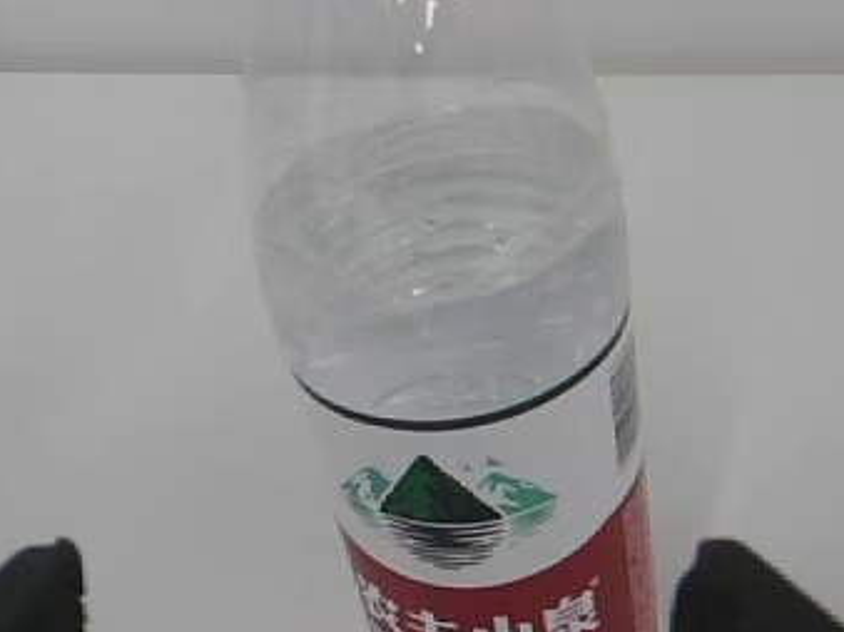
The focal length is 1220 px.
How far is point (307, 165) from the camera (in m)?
0.193
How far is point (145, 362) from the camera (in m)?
0.442
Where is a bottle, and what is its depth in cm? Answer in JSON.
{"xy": [436, 190], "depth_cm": 19.4}
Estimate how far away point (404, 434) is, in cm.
20.5
